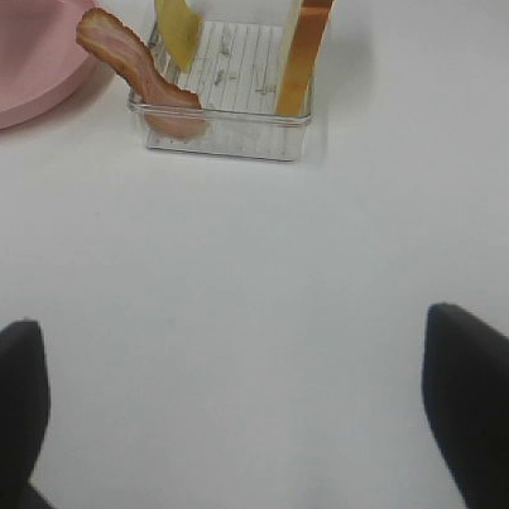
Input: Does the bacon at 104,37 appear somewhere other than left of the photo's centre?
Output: no
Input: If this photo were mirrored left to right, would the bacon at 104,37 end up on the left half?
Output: no
